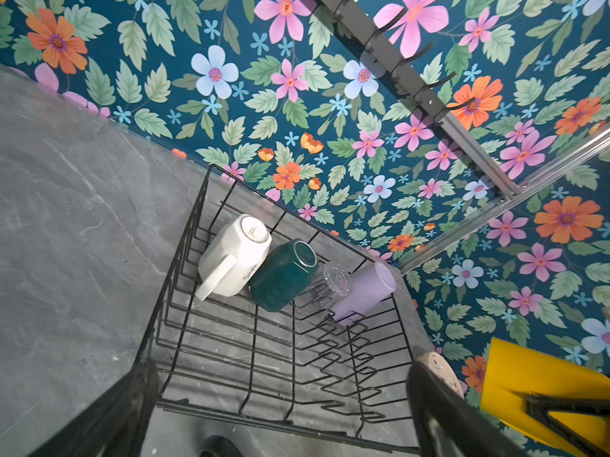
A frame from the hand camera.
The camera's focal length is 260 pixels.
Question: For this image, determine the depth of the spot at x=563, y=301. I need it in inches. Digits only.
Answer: 26.7

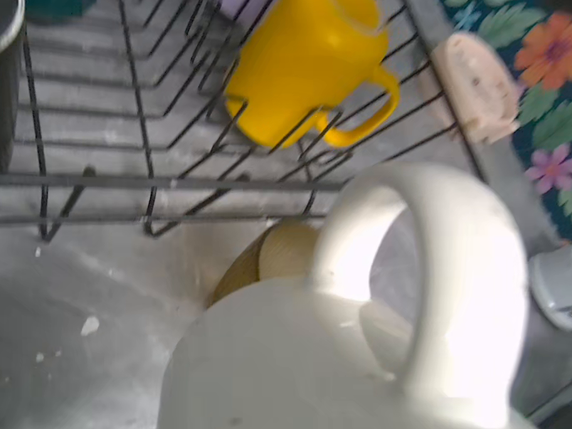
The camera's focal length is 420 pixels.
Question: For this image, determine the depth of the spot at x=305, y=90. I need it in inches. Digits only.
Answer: 12.6

